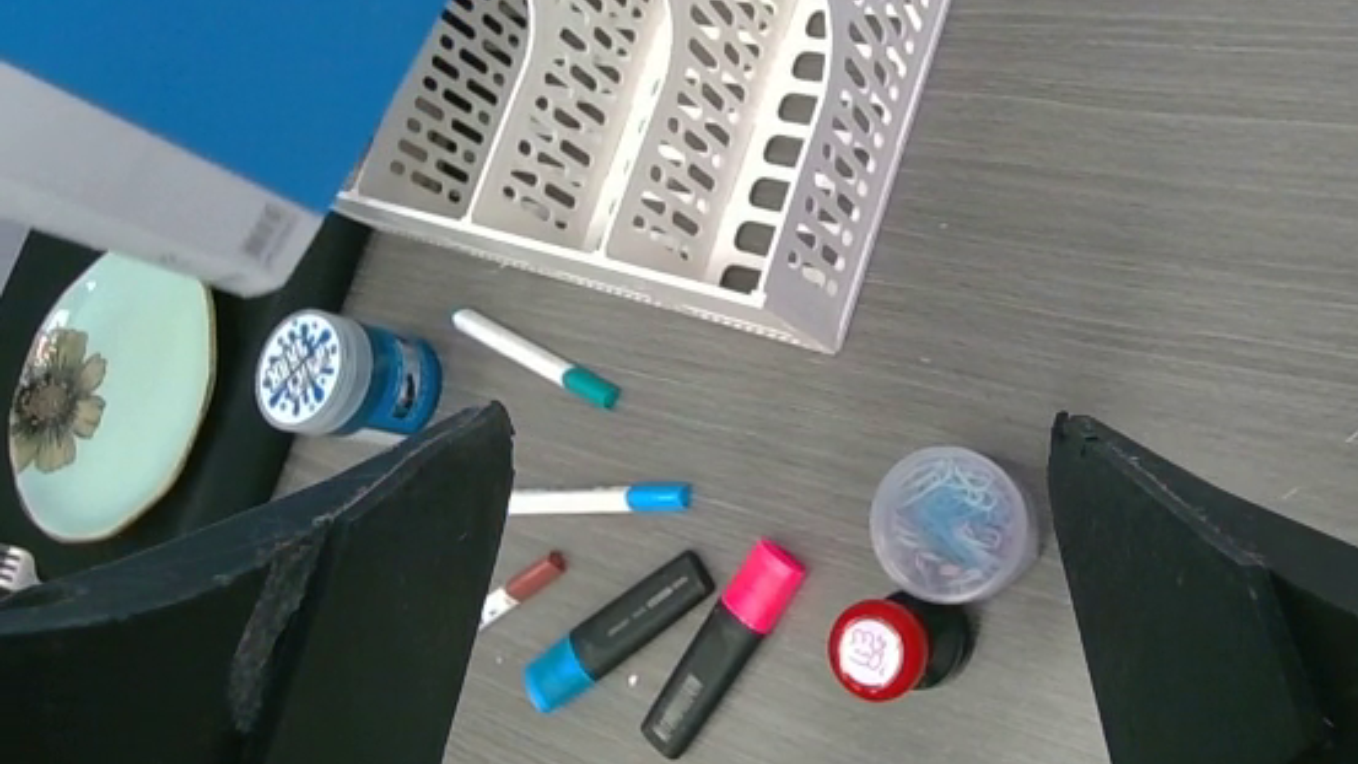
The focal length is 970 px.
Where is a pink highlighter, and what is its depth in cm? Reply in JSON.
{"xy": [767, 583], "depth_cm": 42.4}
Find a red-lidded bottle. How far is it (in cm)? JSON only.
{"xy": [897, 644], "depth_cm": 33.9}
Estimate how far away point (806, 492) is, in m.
0.45
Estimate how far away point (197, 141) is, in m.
0.36
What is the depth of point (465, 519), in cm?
13.0
